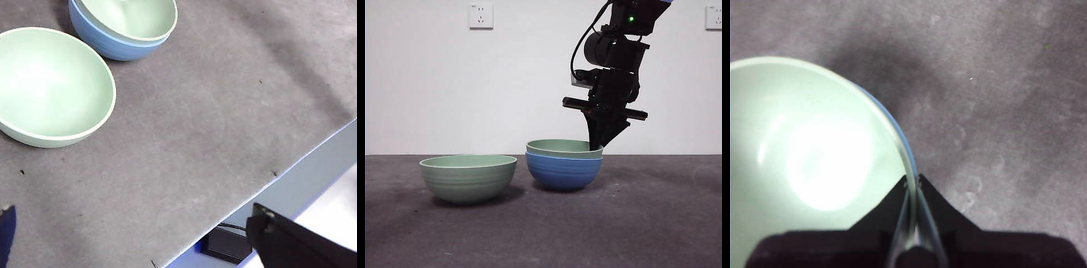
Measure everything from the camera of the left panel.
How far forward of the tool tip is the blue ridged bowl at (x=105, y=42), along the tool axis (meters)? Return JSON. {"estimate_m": 0.304}
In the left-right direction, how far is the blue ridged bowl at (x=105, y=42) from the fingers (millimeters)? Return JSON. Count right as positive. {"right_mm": -34}
